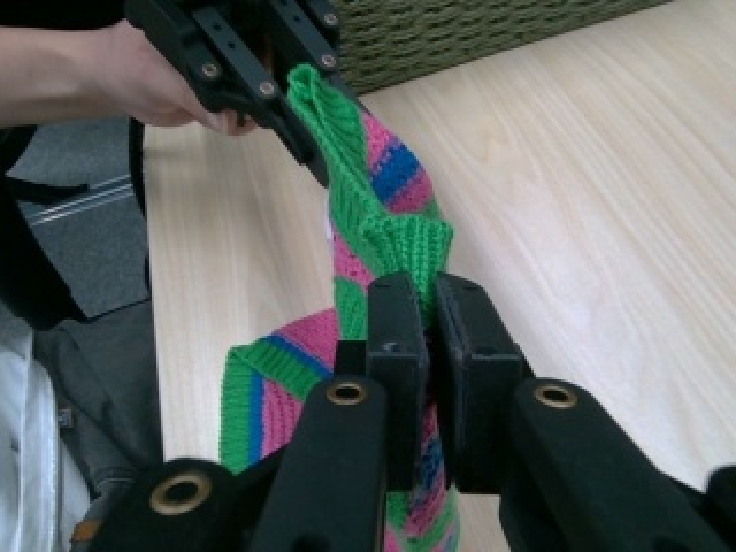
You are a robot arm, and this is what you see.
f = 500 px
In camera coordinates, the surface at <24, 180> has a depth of 131 cm.
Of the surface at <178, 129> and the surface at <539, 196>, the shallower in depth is the surface at <539, 196>.
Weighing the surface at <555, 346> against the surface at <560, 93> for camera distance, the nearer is the surface at <555, 346>.
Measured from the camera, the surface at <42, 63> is 28 cm away.
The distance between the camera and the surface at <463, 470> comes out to 8 cm.
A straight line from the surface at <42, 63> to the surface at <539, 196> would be 30 cm long.
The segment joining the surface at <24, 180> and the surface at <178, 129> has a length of 118 cm.
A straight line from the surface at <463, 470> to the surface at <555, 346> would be 20 cm long.
